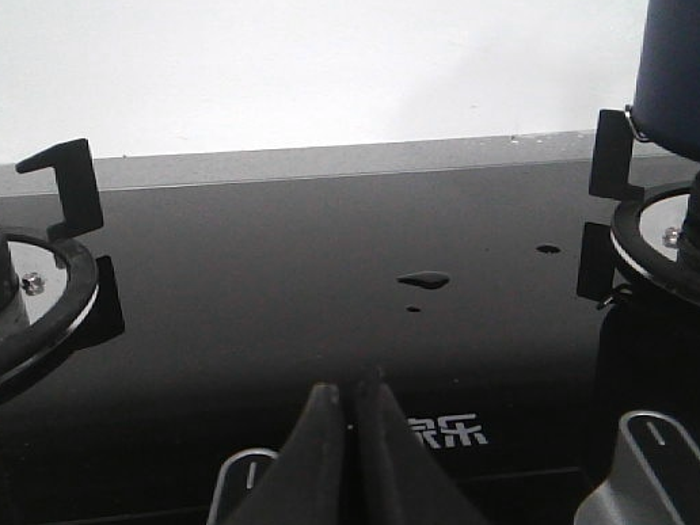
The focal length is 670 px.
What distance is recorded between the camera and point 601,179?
37.7cm

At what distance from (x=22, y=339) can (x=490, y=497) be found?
193 mm

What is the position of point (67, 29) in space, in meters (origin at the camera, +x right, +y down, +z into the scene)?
(-0.206, -0.170, 0.487)

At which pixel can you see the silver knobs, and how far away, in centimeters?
(662, 508), 14.7 centimeters

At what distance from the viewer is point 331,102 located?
21.10 inches

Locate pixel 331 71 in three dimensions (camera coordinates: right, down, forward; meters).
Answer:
(-0.014, -0.151, 0.525)

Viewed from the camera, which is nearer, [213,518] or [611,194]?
[213,518]

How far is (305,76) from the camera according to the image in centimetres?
52.4

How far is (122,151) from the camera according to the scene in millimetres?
531

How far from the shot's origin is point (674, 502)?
146 mm

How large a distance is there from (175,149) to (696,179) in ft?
1.232

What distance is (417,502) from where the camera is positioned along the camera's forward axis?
79 millimetres

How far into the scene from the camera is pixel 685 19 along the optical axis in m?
0.274

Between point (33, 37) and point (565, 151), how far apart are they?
40.6 cm

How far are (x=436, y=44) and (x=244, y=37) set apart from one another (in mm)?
150

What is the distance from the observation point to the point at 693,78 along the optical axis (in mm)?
276

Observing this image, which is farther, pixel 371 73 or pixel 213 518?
pixel 371 73

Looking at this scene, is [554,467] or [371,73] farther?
[371,73]
